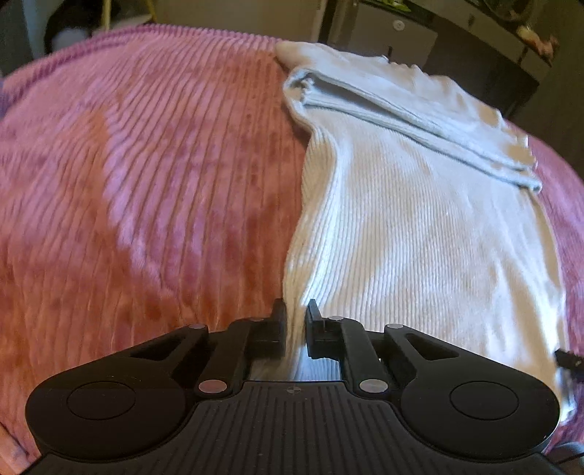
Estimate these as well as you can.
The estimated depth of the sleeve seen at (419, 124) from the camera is 0.257 m.
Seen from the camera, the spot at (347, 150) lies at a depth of 0.217 m.
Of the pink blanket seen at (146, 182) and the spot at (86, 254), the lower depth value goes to the spot at (86, 254).
